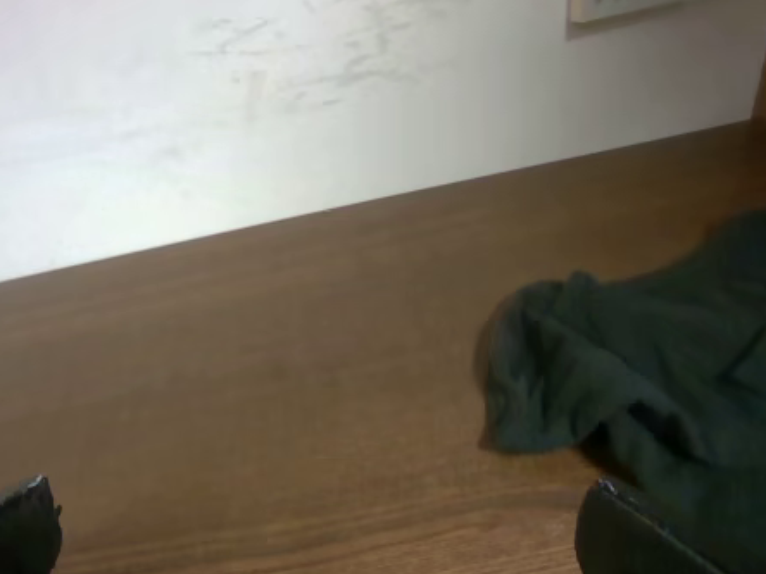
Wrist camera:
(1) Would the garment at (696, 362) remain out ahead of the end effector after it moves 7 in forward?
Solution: yes
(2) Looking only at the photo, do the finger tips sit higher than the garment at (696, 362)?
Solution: no
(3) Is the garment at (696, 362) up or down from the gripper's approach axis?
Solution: down
